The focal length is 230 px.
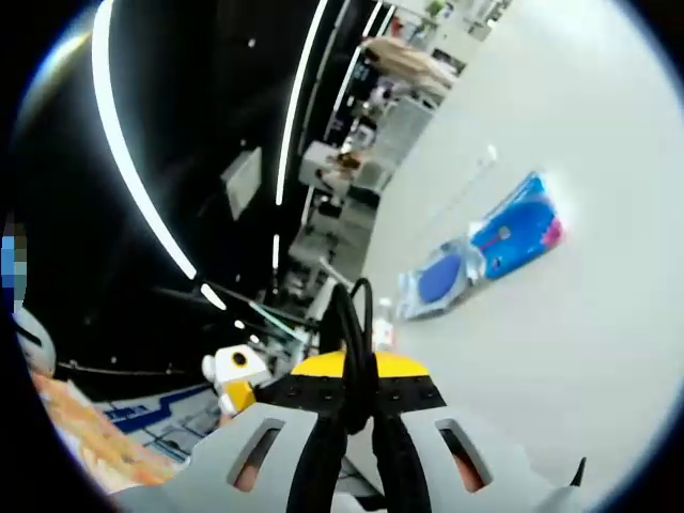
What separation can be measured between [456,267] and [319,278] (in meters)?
4.756

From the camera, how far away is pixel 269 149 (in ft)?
11.475

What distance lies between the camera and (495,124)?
1.106 feet

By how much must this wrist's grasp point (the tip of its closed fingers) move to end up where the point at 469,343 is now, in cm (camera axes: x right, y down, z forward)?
(13.7, 6.4, 11.9)

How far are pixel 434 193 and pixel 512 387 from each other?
0.480 m

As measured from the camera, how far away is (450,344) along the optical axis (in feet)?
0.921

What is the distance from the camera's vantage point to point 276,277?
5048mm

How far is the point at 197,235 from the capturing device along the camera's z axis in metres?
2.742

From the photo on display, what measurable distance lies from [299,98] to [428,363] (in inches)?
177.29

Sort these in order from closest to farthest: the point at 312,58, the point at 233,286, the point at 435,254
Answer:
the point at 435,254 < the point at 312,58 < the point at 233,286

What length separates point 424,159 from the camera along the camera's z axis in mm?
715

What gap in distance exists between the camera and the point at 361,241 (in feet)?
14.123

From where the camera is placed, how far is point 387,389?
2.76 inches

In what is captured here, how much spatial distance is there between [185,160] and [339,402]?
2.914 m

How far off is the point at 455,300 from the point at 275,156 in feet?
13.827

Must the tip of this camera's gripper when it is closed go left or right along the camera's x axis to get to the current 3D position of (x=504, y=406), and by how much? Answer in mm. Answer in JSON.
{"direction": "right", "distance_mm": 139}

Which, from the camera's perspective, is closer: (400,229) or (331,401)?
(331,401)

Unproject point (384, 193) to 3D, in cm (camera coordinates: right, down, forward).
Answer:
(16.2, -30.5, 118.4)

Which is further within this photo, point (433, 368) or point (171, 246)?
point (171, 246)

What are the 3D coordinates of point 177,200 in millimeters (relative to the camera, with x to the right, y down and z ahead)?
(-2149, -615, 2104)

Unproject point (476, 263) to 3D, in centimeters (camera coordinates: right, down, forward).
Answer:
(16.2, 1.7, 27.0)

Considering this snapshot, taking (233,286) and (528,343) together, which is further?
(233,286)

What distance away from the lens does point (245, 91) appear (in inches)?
85.49

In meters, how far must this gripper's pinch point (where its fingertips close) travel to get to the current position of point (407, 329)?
0.320

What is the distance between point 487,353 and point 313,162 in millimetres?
4228

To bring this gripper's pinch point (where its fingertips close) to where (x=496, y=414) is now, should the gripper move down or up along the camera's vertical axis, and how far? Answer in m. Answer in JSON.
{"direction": "down", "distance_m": 0.111}

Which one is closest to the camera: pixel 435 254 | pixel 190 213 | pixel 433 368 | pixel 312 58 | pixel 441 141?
pixel 433 368
